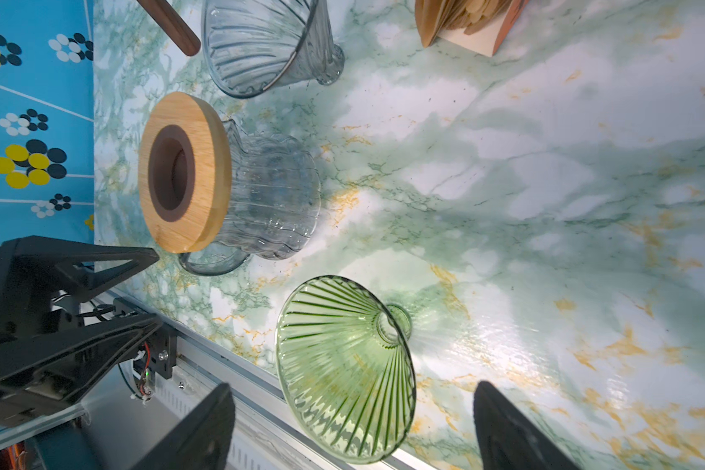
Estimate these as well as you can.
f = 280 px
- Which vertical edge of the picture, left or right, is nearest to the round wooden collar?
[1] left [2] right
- [1] left
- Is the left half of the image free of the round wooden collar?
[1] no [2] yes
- [1] no
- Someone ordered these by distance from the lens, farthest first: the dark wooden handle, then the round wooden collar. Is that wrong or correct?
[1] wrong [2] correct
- [2] correct
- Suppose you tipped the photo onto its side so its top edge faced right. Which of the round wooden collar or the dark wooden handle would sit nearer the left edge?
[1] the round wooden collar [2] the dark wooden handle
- [1] the round wooden collar
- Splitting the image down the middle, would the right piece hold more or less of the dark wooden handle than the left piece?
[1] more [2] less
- [2] less
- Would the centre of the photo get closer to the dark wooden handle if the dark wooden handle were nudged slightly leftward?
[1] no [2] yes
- [1] no
